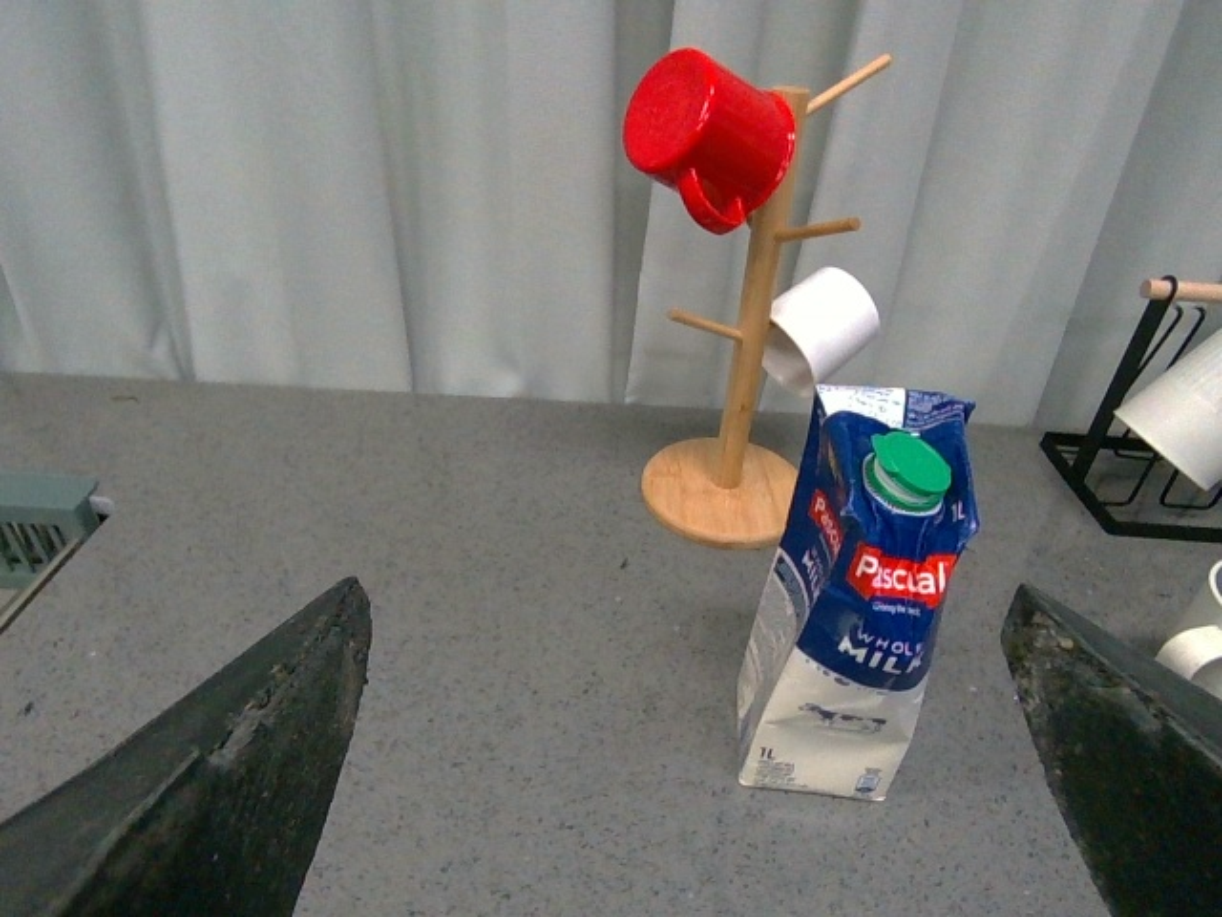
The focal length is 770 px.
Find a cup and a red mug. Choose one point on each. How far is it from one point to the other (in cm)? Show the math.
Cup: at (825, 319), depth ≈ 50.8 cm
Red mug: at (711, 134), depth ≈ 38.6 cm
Difference across the image ≈ 11.6 cm
Depth difference = 50.8 - 38.6 = 12.2 cm
Total distance = √(difference across the image² + depth difference²) = √(11.6² + 12.2²) = 16.8 cm
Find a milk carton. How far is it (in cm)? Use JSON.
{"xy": [881, 526], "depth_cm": 28.6}
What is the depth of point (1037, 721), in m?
0.09
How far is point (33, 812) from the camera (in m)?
0.06
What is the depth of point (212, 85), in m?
0.56
